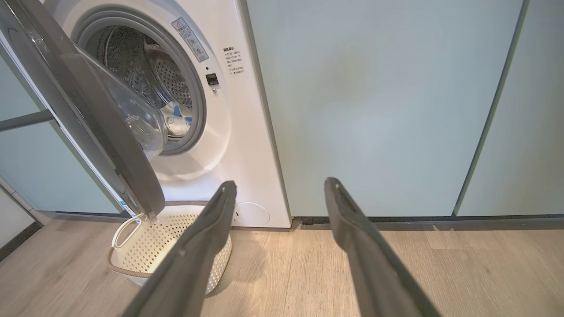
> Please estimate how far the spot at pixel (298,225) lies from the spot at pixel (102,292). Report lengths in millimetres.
620 millimetres
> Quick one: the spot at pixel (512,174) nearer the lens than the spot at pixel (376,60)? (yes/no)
No
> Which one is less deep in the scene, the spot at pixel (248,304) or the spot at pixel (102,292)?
The spot at pixel (248,304)
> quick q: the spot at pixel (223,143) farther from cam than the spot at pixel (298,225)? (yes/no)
No
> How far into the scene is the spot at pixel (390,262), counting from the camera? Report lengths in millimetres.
61 millimetres
